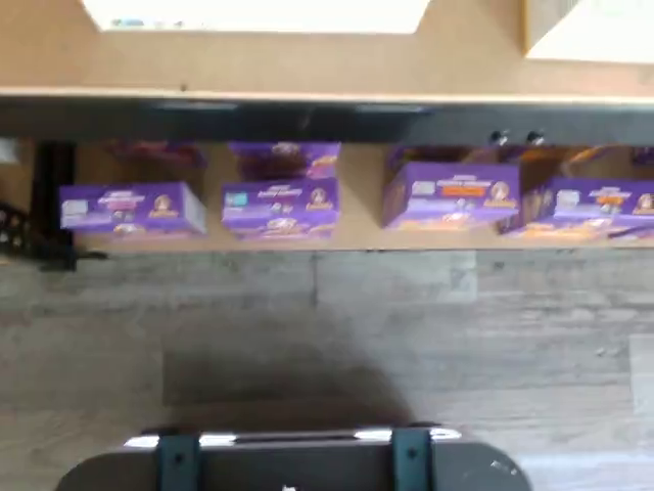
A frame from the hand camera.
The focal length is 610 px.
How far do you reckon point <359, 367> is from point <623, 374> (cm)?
Best guess: 43.7 cm.
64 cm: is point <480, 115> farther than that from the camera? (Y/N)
N
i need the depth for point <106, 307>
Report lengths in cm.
I'd estimate 98.5 cm.
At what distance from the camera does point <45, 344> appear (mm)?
The camera is 974 mm from point <45, 344>.
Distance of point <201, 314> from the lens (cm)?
It's 99.2 cm away.
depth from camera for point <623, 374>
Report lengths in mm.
It's about 1022 mm away.
